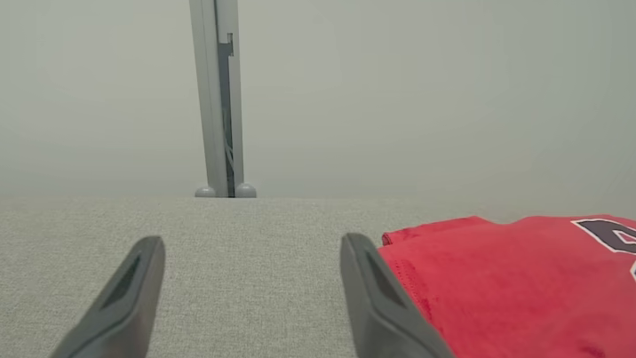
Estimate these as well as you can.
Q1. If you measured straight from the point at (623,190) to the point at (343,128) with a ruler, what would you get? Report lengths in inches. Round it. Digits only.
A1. 20

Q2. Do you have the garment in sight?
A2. yes

